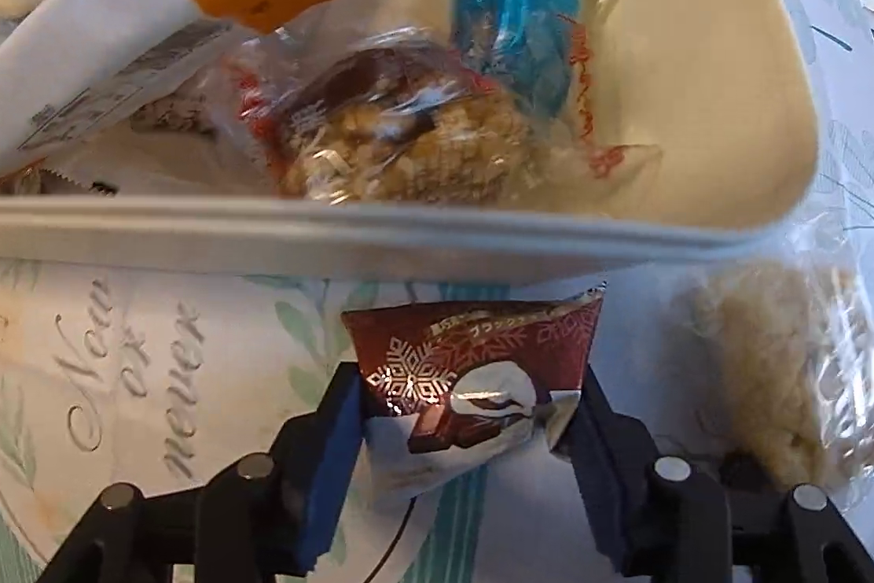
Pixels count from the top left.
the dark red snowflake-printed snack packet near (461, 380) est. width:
5 centimeters
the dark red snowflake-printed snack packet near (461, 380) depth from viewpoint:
10 centimeters
